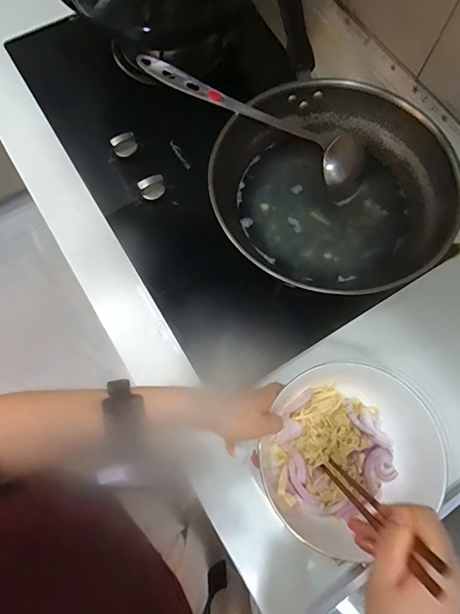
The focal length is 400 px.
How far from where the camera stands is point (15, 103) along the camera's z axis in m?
1.258

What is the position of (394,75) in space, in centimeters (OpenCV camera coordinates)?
(27.0, -37.9, 65.7)

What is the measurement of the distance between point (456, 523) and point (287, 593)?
222 mm

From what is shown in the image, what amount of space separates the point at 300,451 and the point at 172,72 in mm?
511

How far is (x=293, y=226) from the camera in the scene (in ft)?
1.788

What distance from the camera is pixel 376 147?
1.870 feet

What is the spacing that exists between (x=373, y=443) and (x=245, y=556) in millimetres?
213

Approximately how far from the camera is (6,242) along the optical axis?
149.2 centimetres

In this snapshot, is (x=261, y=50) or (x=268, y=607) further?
(x=261, y=50)

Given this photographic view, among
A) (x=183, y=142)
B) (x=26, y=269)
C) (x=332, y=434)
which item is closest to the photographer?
(x=332, y=434)

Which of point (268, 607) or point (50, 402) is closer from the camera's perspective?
point (50, 402)

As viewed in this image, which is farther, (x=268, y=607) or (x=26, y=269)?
(x=26, y=269)

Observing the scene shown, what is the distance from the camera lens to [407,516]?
0.294 meters

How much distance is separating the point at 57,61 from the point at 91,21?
0.092 m

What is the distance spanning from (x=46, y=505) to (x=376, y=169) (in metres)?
0.553

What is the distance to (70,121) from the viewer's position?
75.2 cm

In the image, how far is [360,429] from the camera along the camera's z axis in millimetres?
500

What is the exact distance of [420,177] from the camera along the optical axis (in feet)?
1.834

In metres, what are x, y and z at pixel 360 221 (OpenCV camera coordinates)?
(0.180, -0.117, 0.553)

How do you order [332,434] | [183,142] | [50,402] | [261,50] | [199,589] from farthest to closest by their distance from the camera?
[261,50] > [183,142] > [332,434] > [199,589] > [50,402]

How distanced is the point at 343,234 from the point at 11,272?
131.9 centimetres

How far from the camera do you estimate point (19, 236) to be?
1500 mm

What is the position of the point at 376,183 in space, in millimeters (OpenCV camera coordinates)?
(206, -174, 566)
